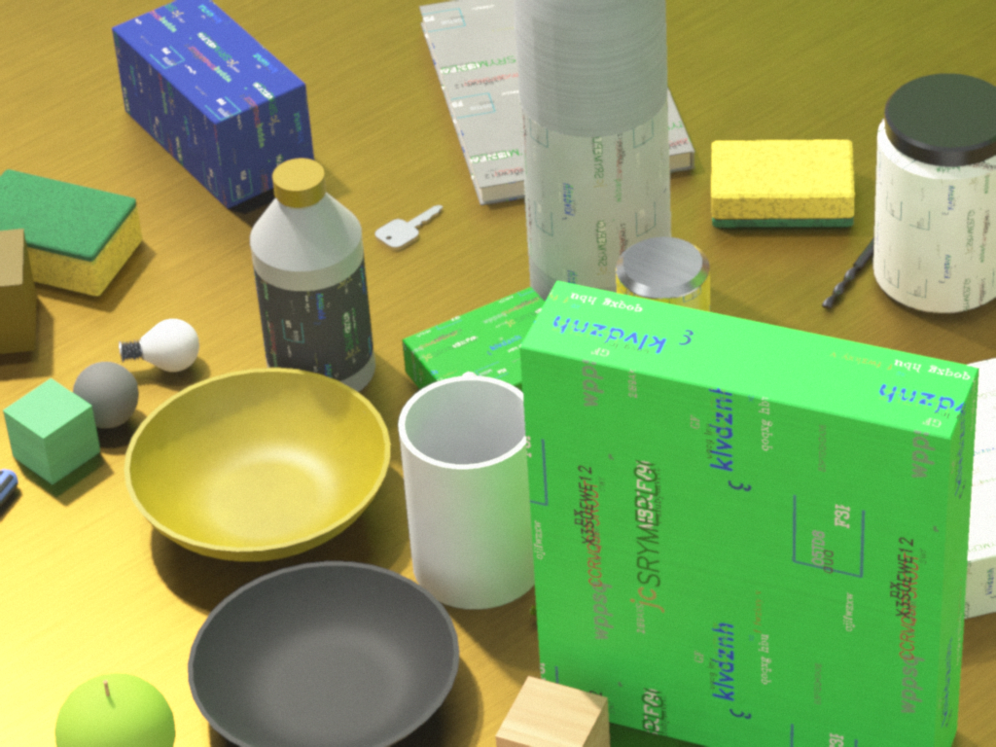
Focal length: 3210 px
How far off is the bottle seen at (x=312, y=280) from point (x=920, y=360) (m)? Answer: About 0.45 meters.
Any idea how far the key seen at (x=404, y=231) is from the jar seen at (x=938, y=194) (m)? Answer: About 0.36 meters.
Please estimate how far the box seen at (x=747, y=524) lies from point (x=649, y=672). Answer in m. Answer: About 0.14 meters.
